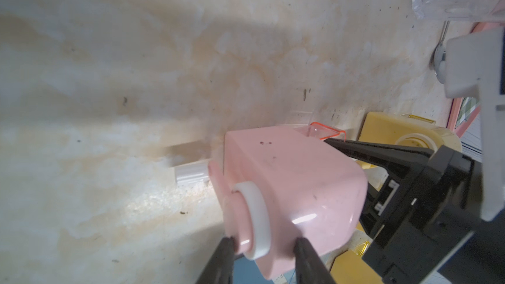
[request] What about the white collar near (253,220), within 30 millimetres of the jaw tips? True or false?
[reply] True
